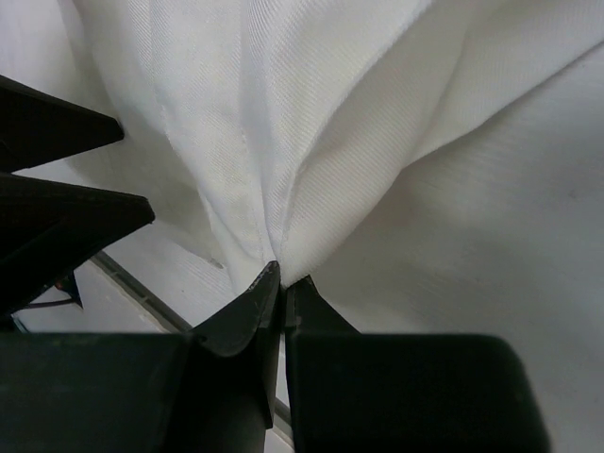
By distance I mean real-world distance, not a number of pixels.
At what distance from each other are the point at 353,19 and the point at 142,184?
0.713 feet

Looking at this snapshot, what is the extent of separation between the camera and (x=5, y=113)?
0.202m

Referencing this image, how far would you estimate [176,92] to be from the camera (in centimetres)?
19.3

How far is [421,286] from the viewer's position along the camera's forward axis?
0.569 feet

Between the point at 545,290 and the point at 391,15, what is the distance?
0.115m

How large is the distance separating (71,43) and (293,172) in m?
0.247

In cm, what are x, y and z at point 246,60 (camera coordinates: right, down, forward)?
(-2.4, -7.4, 15.9)

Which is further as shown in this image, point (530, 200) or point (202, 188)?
point (202, 188)

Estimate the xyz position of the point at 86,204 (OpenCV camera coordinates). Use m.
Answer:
(-0.101, -0.013, 0.172)

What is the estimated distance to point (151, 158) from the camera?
26.0cm

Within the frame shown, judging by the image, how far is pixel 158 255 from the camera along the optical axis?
32.4cm

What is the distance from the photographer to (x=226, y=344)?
0.229 feet

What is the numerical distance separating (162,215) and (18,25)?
8.31 inches

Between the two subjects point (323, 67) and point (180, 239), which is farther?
point (180, 239)

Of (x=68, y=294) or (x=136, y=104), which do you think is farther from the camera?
(x=68, y=294)

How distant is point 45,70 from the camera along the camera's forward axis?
0.312 m

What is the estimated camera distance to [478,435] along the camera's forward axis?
30 millimetres

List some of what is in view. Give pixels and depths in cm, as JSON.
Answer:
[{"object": "clothing", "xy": [358, 122], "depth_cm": 12.9}]
